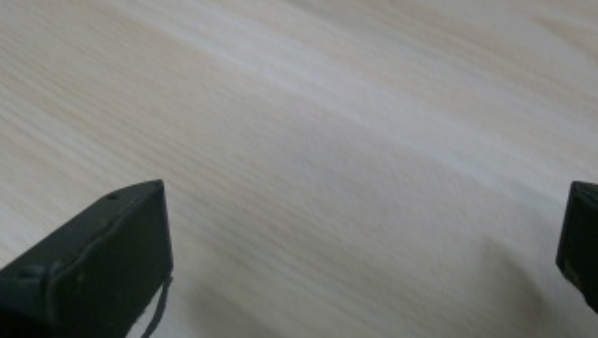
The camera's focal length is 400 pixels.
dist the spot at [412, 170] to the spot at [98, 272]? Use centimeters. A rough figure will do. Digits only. 8
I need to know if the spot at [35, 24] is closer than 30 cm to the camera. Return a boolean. True
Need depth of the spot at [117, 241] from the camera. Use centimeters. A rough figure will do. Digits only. 7
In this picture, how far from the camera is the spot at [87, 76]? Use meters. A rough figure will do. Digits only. 0.14
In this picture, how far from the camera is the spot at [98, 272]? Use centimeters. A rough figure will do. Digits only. 6
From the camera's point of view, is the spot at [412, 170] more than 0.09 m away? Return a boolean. True
